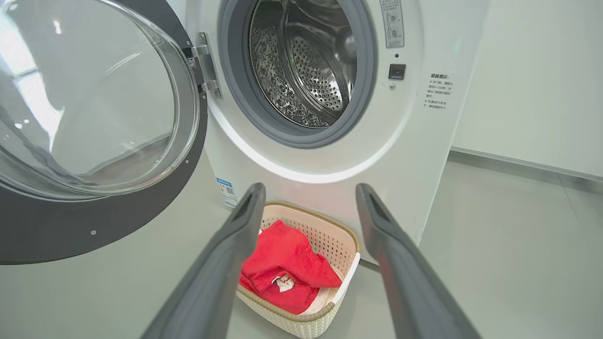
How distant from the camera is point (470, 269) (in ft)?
1.782

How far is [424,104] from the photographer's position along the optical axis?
0.307 metres

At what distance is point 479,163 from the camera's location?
0.918 metres

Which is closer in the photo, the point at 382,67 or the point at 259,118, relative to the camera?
the point at 382,67

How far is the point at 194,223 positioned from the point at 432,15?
75.2 centimetres

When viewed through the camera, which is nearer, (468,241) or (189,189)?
(468,241)

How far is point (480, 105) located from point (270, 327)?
0.928 m

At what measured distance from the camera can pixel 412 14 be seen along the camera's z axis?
274mm

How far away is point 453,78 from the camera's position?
0.277 meters

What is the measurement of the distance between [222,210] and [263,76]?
45.7 centimetres

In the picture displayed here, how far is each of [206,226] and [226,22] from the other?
54.6cm

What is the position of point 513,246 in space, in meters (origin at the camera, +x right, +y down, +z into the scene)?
(0.566, 0.155, 0.586)

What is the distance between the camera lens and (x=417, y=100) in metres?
0.309

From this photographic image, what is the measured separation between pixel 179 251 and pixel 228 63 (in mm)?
506

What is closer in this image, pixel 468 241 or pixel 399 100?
pixel 399 100

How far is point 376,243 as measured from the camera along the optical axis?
3.31 inches

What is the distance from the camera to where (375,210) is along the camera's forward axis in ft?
0.300

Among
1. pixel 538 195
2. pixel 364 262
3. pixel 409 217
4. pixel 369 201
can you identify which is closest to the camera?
pixel 369 201

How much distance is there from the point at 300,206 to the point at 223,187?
10.46 inches

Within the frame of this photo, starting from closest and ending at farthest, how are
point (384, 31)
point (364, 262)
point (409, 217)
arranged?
point (384, 31)
point (409, 217)
point (364, 262)

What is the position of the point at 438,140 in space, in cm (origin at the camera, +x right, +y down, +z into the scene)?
(19.7, -6.7, 32.3)

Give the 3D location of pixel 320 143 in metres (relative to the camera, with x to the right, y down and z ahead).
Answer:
(0.038, -0.085, 0.442)

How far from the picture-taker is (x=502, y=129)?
759 millimetres
